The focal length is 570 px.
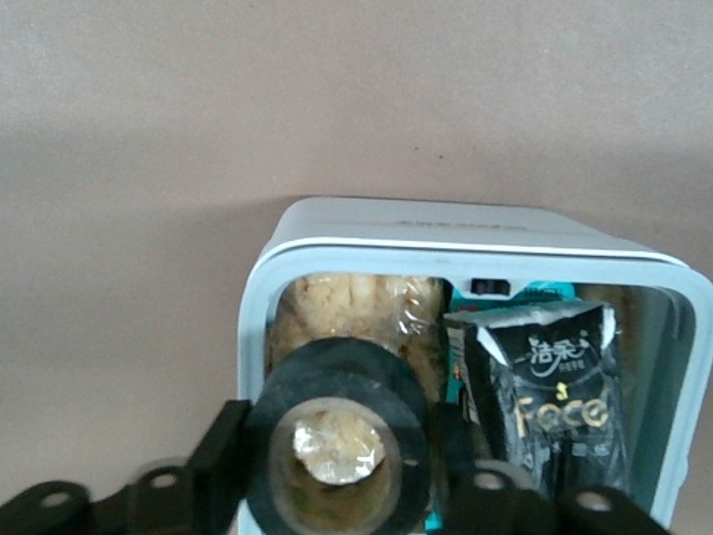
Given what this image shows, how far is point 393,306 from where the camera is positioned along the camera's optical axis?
0.601ft

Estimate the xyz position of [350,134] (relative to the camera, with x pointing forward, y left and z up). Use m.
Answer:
(0.266, 0.003, 0.063)

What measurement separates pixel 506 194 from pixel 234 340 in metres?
0.154

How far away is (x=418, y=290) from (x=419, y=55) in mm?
129

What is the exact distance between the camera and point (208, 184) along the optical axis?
27.0 cm

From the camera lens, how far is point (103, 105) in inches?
10.15

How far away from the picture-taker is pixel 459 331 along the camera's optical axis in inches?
6.97

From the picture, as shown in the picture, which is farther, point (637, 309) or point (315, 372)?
point (637, 309)

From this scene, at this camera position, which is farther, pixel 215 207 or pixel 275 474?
pixel 215 207

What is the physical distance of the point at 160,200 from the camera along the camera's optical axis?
27.1 cm

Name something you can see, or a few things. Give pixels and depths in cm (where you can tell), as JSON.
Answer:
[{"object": "black printed packet", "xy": [557, 397], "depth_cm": 17.2}, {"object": "clear crumpled wrapper", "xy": [350, 309]}, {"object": "tan core", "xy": [338, 471], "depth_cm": 15.7}]

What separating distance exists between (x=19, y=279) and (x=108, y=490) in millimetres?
120

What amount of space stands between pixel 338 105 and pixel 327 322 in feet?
0.416

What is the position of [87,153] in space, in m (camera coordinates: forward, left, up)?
(0.263, 0.124, 0.053)

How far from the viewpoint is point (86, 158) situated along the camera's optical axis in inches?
10.39

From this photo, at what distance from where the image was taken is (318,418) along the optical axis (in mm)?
155

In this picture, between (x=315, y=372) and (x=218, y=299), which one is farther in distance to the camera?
(x=218, y=299)

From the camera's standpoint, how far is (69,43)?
25.0cm
